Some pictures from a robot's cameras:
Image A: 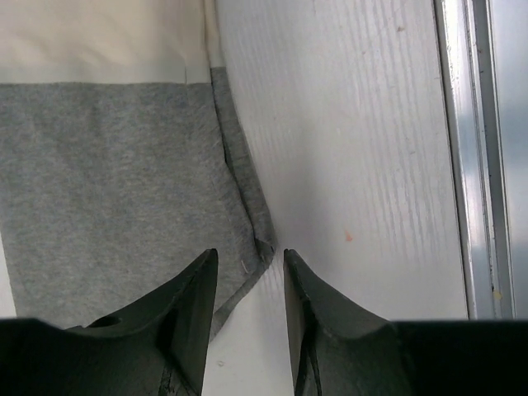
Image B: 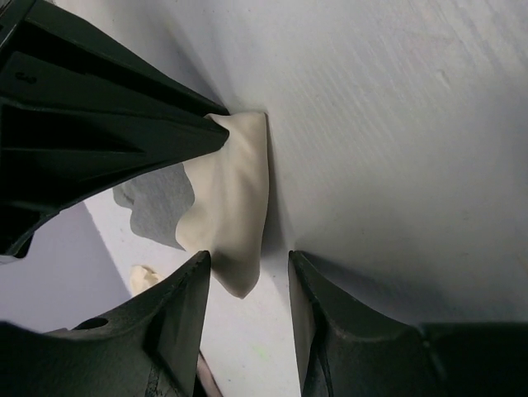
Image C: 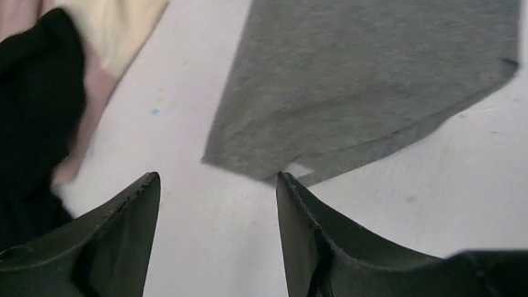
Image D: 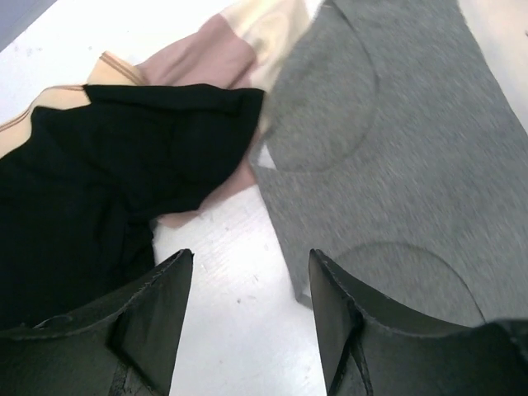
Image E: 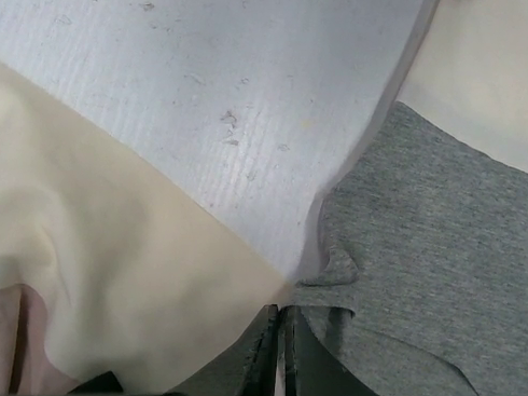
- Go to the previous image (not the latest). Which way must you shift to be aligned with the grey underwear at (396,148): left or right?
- right
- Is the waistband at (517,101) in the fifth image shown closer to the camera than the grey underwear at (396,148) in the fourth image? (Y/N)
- Y
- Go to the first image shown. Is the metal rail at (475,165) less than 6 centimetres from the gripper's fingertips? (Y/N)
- N
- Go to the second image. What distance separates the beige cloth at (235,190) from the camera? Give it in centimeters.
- about 13.7 centimetres
